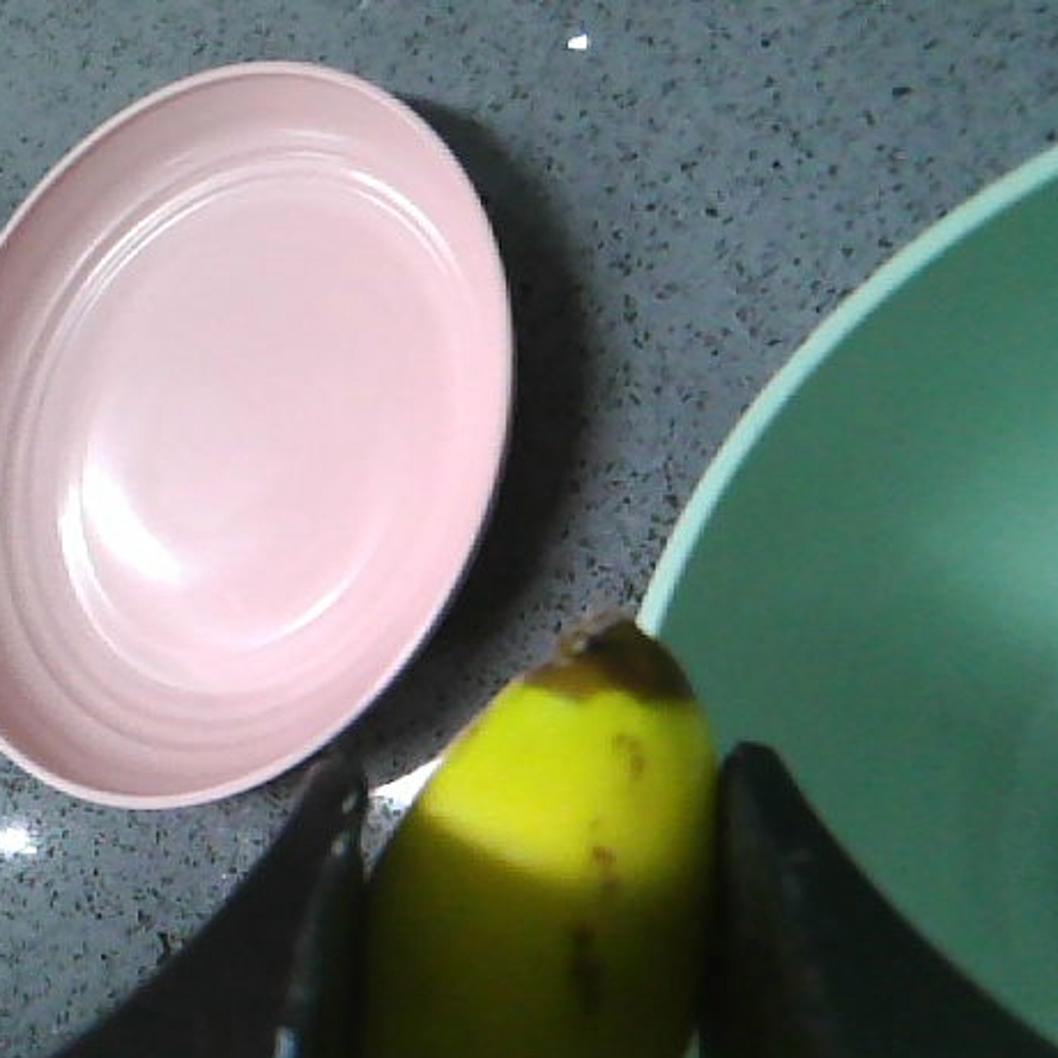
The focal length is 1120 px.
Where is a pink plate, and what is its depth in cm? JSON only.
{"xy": [215, 431], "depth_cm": 31.2}
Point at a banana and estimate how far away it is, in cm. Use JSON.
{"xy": [541, 886], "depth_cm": 8.7}
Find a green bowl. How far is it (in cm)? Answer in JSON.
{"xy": [939, 580], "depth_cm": 18.4}
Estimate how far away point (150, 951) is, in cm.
29.1
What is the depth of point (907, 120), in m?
0.248
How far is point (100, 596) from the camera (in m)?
0.317
